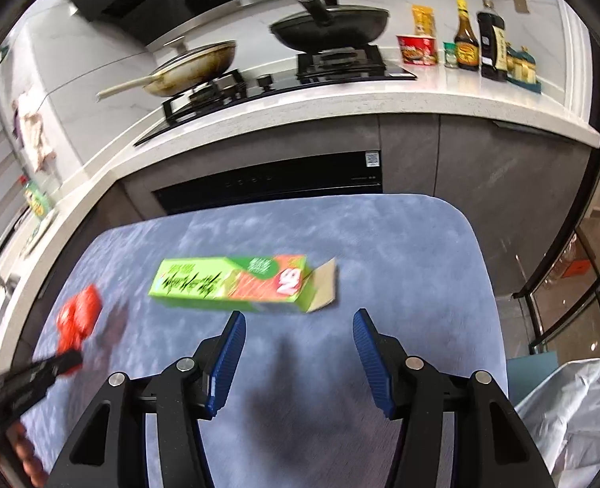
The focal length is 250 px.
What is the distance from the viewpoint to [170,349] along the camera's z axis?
0.590ft

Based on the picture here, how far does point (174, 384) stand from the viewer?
0.06 metres

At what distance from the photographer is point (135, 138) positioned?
0.70 meters

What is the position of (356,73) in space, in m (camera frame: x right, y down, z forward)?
(0.126, -0.383, 0.444)

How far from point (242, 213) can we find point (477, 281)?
25.3 cm

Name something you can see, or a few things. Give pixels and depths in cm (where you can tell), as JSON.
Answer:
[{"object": "white trash bag", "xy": [567, 417]}, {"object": "green carton", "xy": [234, 285], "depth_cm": 17.5}, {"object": "kitchen counter", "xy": [337, 107], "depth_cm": 37.0}, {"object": "red bag", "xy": [79, 318]}]

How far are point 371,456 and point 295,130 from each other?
0.47 m

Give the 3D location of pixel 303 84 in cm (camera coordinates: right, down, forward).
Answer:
(0.8, -33.7, 44.4)

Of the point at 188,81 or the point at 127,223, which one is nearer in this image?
the point at 188,81

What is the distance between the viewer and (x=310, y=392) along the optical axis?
0.14m

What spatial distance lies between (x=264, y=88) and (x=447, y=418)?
2.072 feet

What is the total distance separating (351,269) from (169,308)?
0.575 ft

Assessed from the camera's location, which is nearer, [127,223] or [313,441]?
[313,441]

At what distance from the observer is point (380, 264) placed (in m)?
0.19

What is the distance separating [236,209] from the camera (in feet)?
0.97

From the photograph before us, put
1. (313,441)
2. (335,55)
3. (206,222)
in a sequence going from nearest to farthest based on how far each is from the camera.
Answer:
1. (313,441)
2. (206,222)
3. (335,55)

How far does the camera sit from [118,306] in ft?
0.77

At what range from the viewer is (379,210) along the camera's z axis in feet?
0.77
